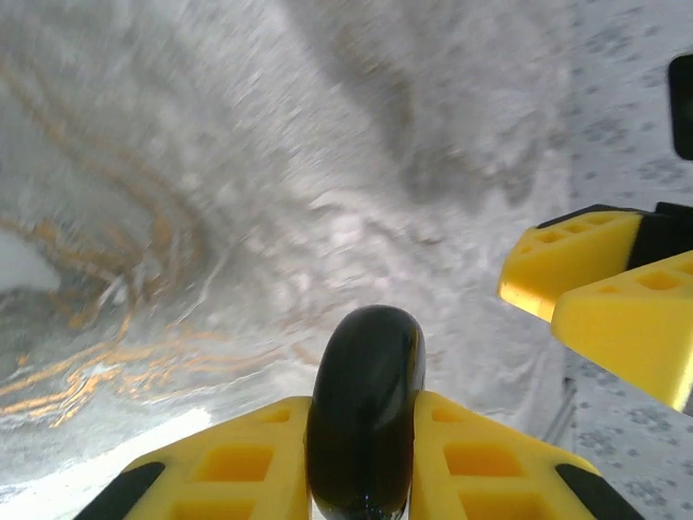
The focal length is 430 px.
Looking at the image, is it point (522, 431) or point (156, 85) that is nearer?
point (156, 85)

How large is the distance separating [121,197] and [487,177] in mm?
279

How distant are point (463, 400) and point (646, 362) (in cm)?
24.0

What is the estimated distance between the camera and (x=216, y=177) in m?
0.15

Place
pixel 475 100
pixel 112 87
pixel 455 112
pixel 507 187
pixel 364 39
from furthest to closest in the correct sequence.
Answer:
pixel 507 187 → pixel 475 100 → pixel 455 112 → pixel 364 39 → pixel 112 87

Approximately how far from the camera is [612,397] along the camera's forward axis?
1.979ft

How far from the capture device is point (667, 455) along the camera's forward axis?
56.8 centimetres

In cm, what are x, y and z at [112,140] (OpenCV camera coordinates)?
(-6.8, -3.5, 12.2)

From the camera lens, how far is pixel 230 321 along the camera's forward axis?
0.517ft

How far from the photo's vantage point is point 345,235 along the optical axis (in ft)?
0.68

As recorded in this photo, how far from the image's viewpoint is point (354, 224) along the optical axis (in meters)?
0.21

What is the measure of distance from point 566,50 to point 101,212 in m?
0.55

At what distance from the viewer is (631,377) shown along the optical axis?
0.344ft

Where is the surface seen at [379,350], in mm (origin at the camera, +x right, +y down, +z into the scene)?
(7, 18, 84)

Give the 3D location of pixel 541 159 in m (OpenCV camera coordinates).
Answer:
(0.207, -0.105, 0.443)

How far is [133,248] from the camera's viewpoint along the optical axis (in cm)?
12.9

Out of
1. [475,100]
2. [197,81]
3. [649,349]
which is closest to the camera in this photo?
[649,349]

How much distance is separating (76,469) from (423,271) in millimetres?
200

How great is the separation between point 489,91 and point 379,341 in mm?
304

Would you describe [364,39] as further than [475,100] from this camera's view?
No

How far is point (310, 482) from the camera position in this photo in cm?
7.9

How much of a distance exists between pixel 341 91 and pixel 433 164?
9.2 cm

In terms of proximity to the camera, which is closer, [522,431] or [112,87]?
[112,87]
